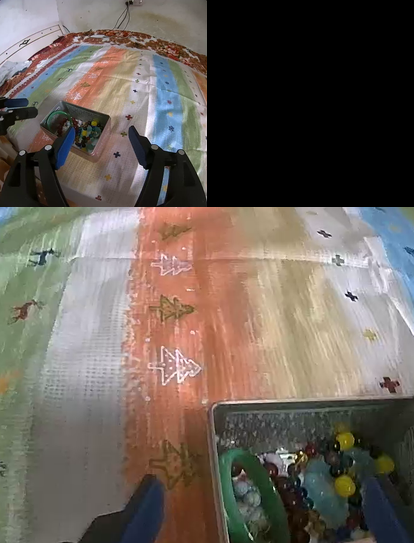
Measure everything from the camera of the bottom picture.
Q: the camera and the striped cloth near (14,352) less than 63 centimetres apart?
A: Yes.
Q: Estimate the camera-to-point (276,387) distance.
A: 29.6 centimetres.
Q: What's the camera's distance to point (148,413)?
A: 26.9 centimetres.
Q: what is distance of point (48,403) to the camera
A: 26.1 centimetres.
